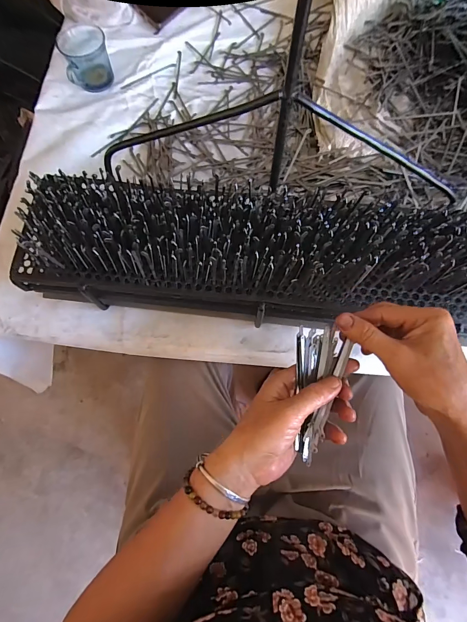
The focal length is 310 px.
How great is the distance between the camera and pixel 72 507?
0.90 metres

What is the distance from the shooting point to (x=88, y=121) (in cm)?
53.0

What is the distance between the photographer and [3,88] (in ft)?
2.84

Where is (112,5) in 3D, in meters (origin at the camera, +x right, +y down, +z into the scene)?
(-0.229, -0.581, 0.591)

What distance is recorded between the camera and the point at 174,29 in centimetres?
60.2

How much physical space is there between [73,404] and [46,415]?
0.302 feet

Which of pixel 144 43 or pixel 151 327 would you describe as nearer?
pixel 151 327

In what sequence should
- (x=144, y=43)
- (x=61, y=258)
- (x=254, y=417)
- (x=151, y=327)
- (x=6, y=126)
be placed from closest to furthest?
(x=254, y=417), (x=61, y=258), (x=151, y=327), (x=144, y=43), (x=6, y=126)

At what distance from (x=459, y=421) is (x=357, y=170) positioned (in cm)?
37.8

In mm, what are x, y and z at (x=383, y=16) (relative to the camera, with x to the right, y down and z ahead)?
(281, -553, 584)

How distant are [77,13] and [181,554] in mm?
893

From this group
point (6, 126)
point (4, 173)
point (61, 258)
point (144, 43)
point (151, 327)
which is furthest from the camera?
point (6, 126)

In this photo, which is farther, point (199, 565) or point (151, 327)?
point (151, 327)

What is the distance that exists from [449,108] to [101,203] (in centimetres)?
56.5

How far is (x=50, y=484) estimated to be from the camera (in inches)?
35.62

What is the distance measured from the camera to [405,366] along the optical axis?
0.25 metres

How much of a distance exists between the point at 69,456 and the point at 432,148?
3.835 ft

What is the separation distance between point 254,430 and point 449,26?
0.72 meters

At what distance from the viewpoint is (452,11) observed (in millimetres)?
518

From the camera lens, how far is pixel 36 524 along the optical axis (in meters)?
0.87

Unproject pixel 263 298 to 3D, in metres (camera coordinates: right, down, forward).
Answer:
(0.034, -0.014, 0.353)

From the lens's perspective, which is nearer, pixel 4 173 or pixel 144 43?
pixel 4 173

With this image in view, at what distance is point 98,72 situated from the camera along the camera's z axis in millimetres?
561
